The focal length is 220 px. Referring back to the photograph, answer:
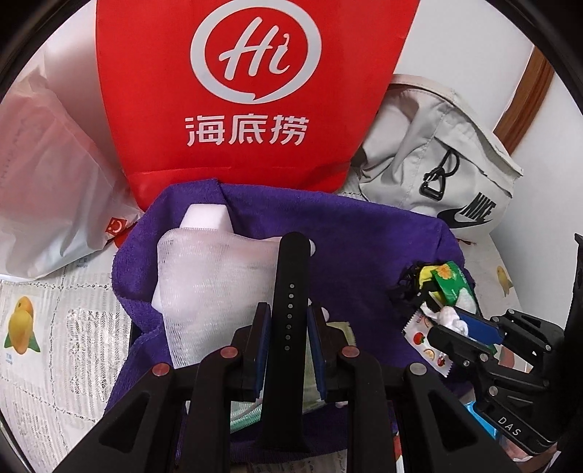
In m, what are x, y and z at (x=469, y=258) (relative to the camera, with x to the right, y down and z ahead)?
(0.305, 0.010, 0.284)

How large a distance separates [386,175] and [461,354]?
0.208m

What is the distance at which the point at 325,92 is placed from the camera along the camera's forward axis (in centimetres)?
13.6

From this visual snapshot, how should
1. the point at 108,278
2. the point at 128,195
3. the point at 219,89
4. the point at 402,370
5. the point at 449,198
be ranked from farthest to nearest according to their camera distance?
the point at 449,198 > the point at 128,195 > the point at 108,278 > the point at 219,89 > the point at 402,370

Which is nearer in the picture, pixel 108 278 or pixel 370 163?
pixel 108 278

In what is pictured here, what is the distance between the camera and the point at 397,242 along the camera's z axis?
0.777 feet

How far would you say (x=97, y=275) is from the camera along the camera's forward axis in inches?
5.98

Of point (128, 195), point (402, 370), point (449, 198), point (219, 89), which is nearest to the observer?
point (402, 370)

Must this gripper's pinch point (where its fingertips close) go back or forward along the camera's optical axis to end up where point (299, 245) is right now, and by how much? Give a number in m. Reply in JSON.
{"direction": "forward", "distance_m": 0.020}

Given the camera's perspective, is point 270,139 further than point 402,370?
Yes

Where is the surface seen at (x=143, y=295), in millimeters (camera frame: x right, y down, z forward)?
(-94, 28, 122)

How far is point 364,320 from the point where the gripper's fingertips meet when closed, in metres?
0.092

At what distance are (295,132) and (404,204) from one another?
15.5cm

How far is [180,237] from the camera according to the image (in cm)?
12.3

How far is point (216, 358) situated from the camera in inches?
2.91

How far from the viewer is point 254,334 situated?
9.2cm

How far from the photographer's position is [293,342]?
0.375 feet

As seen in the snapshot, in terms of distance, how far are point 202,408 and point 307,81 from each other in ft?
0.621

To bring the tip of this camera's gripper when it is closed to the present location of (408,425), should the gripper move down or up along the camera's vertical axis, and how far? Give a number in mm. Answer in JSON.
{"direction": "down", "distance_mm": 22}

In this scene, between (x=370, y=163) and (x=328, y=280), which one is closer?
(x=328, y=280)

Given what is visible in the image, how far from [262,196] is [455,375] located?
0.260m

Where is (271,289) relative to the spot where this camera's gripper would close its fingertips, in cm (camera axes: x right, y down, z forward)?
(-1.0, -1.2, 0.4)

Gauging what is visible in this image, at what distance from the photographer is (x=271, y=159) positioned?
7.23 inches

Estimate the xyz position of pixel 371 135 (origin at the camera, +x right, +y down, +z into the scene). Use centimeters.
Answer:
(9.0, -12.8, 20.8)

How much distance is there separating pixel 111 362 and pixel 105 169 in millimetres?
169

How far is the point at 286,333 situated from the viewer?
0.117 meters

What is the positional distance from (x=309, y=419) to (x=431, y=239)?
0.240 metres
